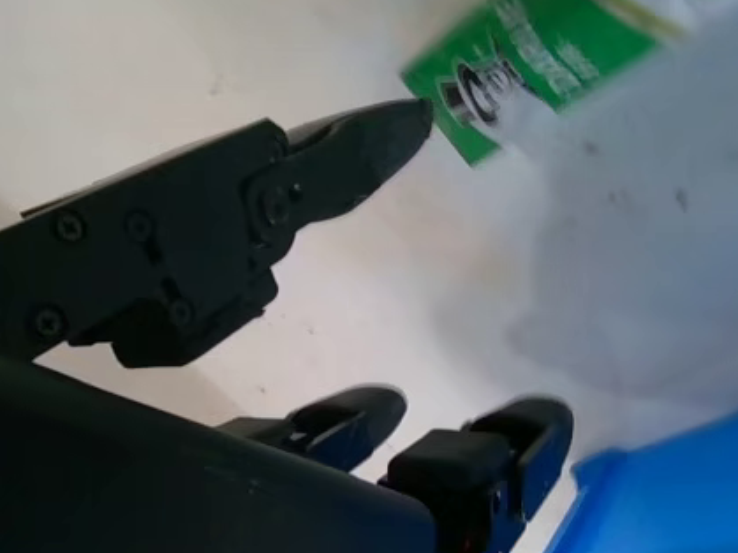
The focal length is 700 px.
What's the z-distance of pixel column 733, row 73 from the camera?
Roughly 18.2 cm.

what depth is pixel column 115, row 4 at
Maybe 31.9 cm.

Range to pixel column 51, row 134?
44.9 cm.

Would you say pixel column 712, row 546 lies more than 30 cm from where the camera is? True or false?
False

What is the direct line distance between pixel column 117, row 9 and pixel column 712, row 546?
roughly 32.0 cm

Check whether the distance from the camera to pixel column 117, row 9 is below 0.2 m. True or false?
False

